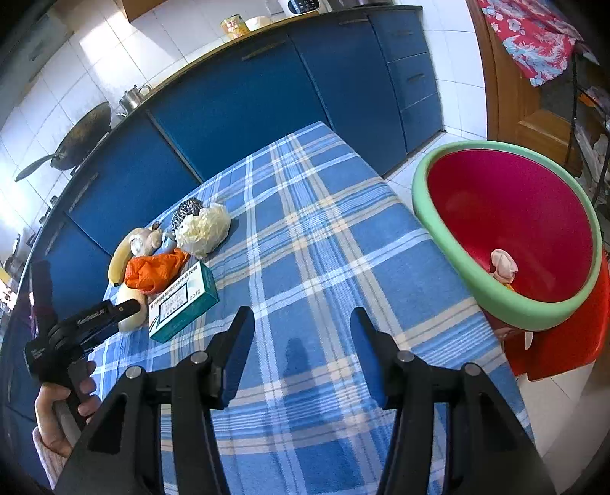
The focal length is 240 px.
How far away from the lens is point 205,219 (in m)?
0.239

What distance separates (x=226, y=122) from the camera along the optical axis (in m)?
0.559

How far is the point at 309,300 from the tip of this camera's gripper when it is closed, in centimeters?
4.1

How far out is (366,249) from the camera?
0.177 metres

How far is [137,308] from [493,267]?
0.561 metres

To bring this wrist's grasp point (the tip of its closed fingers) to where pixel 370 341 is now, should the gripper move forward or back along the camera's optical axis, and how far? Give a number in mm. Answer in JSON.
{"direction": "back", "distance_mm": 41}

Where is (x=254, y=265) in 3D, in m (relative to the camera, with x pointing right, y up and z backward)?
(-0.046, -0.013, -0.218)

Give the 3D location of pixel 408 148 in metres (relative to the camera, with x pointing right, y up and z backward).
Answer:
(0.516, 0.511, -0.991)

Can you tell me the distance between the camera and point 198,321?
0.204 metres

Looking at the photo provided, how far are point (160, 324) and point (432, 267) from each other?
0.247 m

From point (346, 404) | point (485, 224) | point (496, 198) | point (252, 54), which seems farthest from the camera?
point (252, 54)

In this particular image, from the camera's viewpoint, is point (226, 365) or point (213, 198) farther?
point (213, 198)

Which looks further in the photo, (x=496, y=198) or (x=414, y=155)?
(x=414, y=155)

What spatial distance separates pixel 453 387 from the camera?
0.061 meters

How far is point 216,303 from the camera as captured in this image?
20.8 cm

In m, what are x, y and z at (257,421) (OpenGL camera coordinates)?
(-0.031, -0.115, -0.126)

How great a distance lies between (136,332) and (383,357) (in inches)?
12.00

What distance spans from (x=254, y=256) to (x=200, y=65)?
57.9 cm

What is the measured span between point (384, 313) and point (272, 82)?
2.275ft

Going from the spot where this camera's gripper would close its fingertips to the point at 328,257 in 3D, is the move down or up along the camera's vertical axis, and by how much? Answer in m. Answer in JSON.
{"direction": "up", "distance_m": 0.032}

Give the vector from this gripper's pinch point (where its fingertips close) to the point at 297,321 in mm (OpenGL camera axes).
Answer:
(-5, -14, -34)

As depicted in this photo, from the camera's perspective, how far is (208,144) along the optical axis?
22.30 inches

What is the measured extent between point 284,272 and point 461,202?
0.927 feet

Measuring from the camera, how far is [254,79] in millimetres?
522

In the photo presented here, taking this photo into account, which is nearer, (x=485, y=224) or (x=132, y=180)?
(x=485, y=224)

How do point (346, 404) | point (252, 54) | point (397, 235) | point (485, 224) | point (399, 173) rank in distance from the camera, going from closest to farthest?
point (346, 404)
point (397, 235)
point (485, 224)
point (252, 54)
point (399, 173)

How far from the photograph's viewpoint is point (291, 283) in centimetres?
18.7
